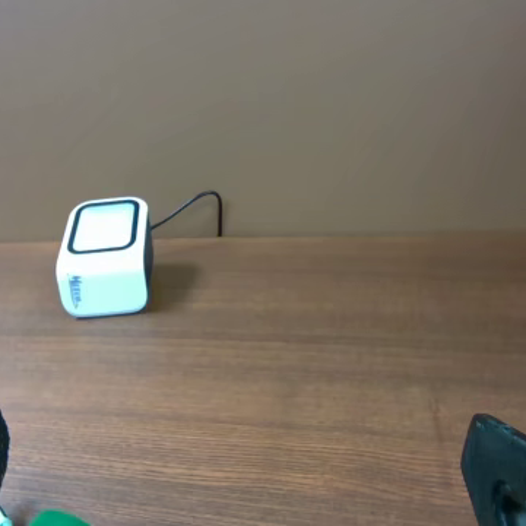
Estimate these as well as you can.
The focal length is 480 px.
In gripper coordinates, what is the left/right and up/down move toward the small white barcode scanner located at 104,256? left by 13.3 centimeters / down by 12.0 centimeters
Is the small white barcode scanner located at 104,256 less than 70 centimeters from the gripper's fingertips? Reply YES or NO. YES
